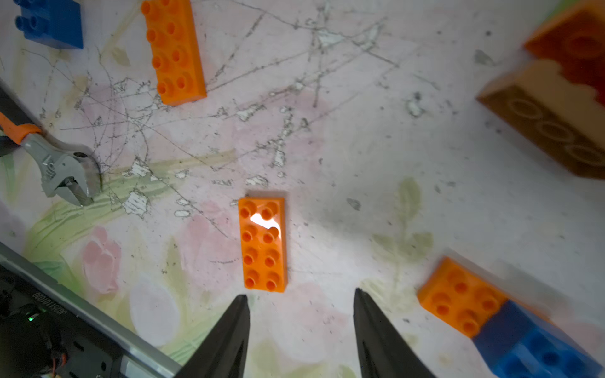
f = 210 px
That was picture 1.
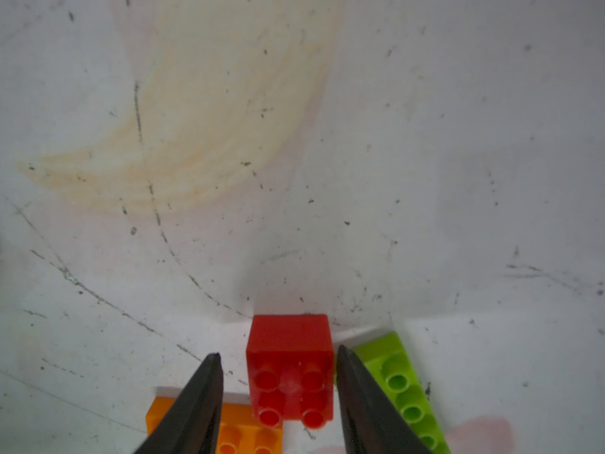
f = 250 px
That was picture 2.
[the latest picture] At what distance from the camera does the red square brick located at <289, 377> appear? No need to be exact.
9 centimeters
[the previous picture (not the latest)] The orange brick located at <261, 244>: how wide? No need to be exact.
3 centimeters
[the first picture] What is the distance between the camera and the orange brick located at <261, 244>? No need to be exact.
15 centimeters
